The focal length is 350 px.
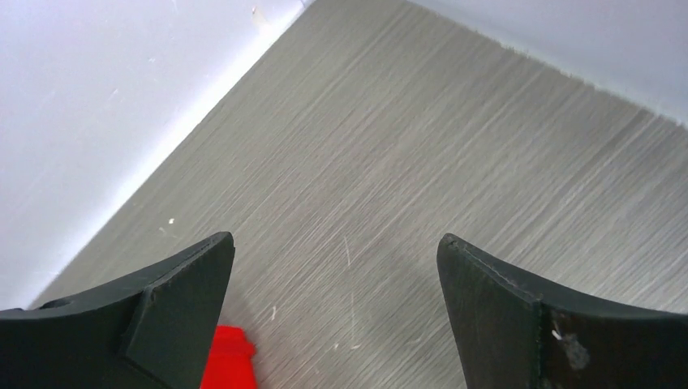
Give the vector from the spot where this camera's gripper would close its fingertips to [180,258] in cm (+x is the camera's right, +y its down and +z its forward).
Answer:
(-4.7, 0.1, -3.9)

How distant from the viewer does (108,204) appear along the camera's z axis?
0.520 m

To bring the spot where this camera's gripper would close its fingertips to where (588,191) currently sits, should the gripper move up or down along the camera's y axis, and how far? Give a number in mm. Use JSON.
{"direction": "up", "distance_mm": 23}

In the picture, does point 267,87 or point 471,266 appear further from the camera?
point 267,87

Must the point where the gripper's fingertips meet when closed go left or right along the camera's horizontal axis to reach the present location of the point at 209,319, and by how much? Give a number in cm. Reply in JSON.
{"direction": "left", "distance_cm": 4.3}

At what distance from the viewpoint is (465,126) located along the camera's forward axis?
31.1cm

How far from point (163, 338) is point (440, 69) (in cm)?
33.7

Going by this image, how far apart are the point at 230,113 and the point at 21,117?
0.781 feet

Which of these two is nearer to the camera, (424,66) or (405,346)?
(405,346)

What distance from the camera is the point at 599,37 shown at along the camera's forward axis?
263 mm

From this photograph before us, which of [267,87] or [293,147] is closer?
[293,147]

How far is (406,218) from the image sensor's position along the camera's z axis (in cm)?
30.4

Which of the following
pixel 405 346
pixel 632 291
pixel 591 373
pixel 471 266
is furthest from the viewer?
pixel 405 346

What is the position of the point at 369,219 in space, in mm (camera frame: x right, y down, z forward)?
(27, 18, 320)

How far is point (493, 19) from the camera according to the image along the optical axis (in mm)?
334

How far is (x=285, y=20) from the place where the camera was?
0.505 m

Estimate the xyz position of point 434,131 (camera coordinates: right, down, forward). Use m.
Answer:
(0.087, -0.062, 0.323)

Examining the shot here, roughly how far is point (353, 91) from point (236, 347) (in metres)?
0.283

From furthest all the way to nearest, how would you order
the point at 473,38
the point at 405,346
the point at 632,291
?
1. the point at 473,38
2. the point at 405,346
3. the point at 632,291

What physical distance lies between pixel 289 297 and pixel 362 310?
0.247 feet

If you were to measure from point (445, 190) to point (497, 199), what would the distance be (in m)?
0.043

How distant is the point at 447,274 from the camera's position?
13.7 cm

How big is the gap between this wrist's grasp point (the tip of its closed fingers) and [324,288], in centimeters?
17.7

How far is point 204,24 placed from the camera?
459 millimetres

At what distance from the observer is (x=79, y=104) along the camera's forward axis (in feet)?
1.424

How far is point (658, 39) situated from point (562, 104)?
66mm

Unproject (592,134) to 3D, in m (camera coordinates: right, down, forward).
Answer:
(0.190, -0.049, 0.261)
